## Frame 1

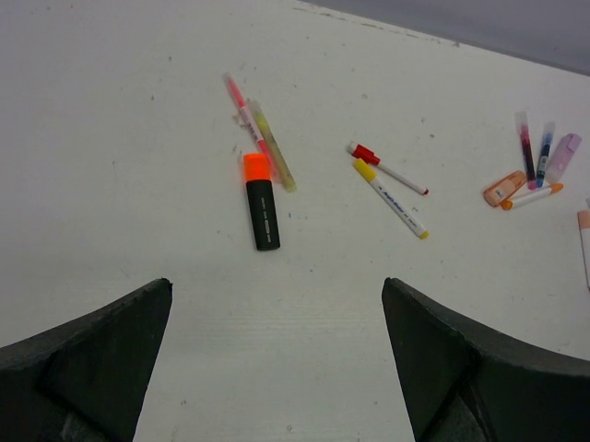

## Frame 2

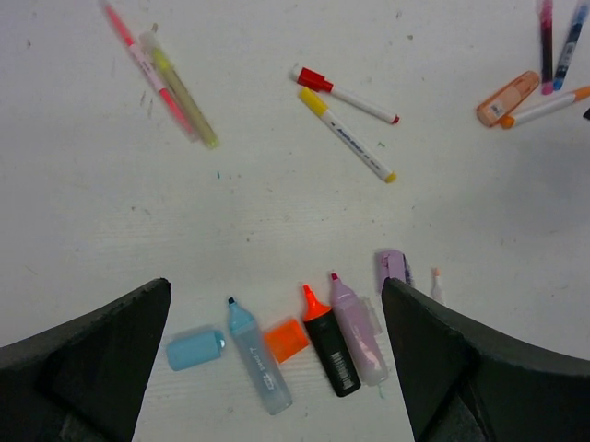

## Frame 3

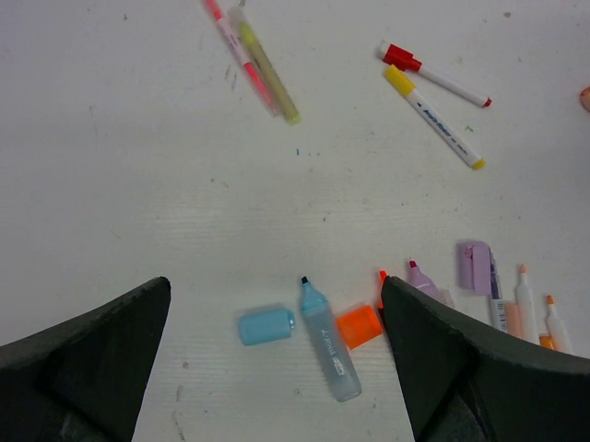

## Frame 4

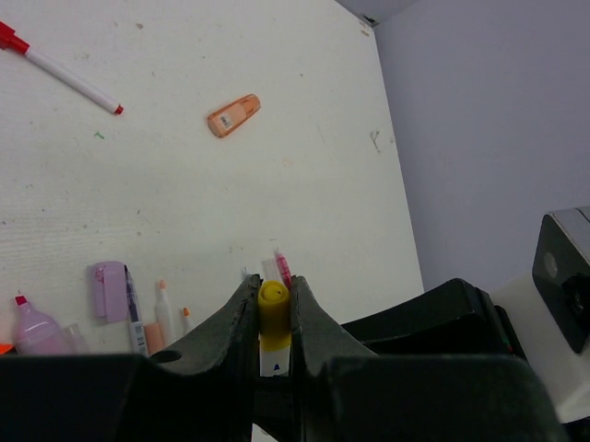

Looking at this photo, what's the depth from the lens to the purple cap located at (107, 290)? 26 cm
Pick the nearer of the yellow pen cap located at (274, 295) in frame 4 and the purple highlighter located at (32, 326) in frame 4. The yellow pen cap
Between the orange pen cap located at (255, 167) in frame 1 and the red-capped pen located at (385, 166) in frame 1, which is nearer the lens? The orange pen cap
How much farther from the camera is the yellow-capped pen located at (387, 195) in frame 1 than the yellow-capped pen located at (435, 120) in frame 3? 11 cm
